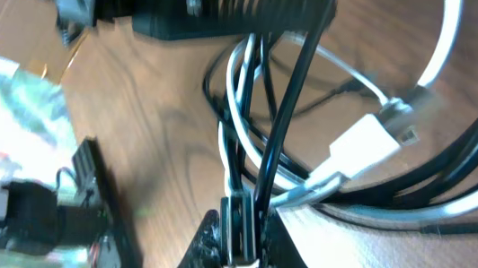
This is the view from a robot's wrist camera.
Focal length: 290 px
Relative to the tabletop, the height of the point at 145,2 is 22.6cm.
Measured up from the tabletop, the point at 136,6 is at 22.7cm.
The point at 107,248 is 2.8cm above the tabletop.
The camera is 27.8cm above the tabletop.
